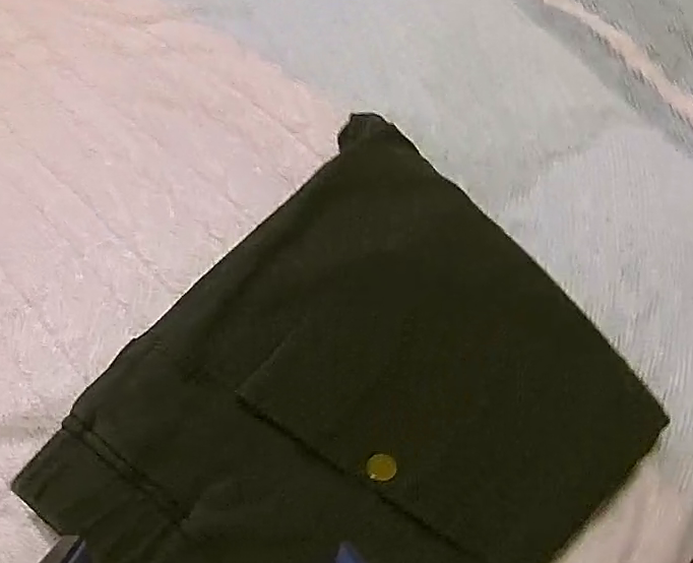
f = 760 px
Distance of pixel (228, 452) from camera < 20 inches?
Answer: Yep.
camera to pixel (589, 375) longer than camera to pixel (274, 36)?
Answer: Nope.
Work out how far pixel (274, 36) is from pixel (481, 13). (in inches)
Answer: 7.2 inches.
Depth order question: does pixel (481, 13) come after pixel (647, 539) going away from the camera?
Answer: Yep.
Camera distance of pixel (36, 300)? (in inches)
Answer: 18.0 inches.
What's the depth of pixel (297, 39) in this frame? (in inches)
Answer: 23.5 inches.
